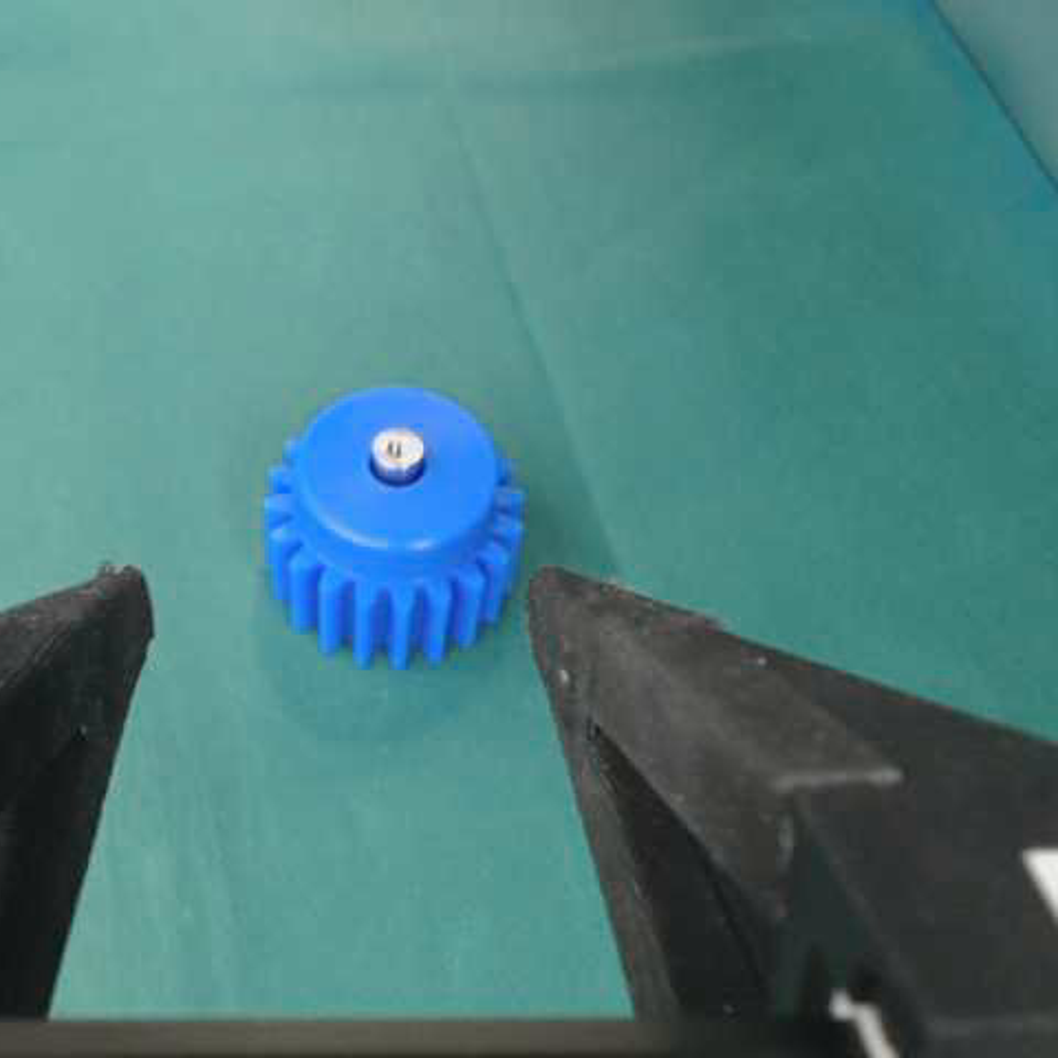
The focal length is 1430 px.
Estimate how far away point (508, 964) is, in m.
0.32
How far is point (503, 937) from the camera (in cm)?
32.1
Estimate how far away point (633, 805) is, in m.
0.13
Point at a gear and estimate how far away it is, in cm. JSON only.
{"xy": [395, 527], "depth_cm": 33.0}
